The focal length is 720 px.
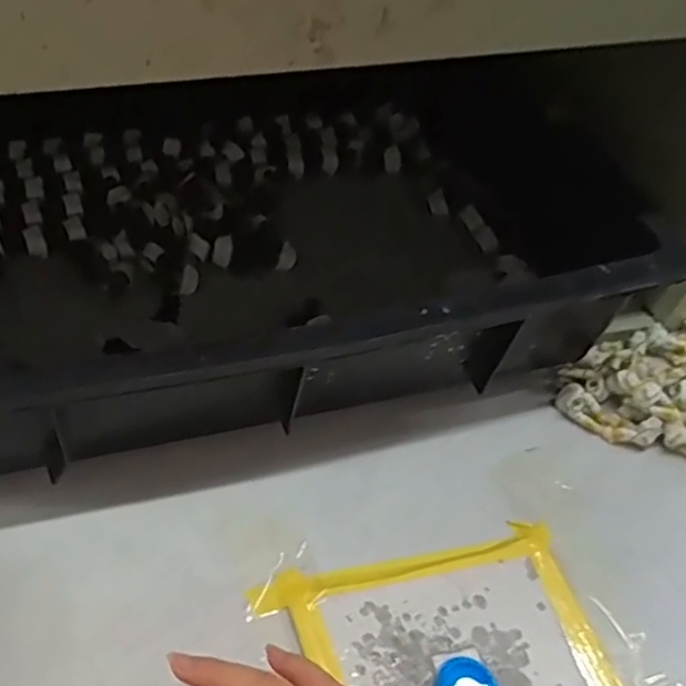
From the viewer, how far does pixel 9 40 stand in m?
0.240

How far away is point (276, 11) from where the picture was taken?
272 mm

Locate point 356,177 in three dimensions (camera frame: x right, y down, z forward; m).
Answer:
(0.006, -0.122, 0.581)

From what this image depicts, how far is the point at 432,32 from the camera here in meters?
0.302

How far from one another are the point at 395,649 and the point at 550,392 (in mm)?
212

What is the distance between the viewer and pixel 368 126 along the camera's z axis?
60.1 centimetres

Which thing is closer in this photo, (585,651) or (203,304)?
(585,651)

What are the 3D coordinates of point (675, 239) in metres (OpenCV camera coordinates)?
(0.174, -0.051, 0.427)

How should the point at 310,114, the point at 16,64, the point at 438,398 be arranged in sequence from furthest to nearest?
1. the point at 310,114
2. the point at 438,398
3. the point at 16,64

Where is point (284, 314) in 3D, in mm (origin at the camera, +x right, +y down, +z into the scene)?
(-38, -16, 451)

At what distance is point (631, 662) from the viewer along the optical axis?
0.372m

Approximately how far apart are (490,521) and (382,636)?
0.099 metres

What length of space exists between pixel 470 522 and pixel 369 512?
5.8cm

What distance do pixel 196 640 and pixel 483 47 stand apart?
291 mm

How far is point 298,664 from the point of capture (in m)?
0.301

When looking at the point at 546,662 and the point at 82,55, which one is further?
the point at 546,662

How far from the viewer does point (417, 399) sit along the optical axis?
0.453 meters

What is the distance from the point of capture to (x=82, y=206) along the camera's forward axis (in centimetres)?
48.2

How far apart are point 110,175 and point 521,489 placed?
344 millimetres

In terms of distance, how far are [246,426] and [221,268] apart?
0.121 meters

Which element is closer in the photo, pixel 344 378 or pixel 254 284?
pixel 344 378

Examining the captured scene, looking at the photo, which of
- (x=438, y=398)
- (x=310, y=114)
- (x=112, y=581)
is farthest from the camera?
(x=310, y=114)

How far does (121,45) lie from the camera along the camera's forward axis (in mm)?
257
